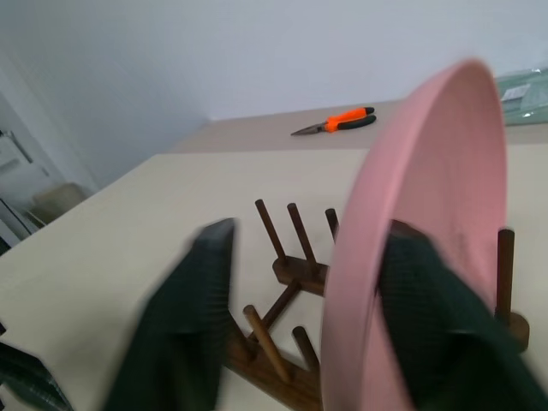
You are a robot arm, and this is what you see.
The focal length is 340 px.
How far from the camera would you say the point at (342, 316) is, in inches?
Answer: 3.2 in
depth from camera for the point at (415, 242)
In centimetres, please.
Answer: 7.7 cm
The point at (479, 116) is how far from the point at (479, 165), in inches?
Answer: 1.1 in
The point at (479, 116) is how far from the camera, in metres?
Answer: 0.171 m
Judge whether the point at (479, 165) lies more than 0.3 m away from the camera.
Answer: No
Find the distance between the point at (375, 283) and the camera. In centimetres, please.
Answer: 7.9 cm
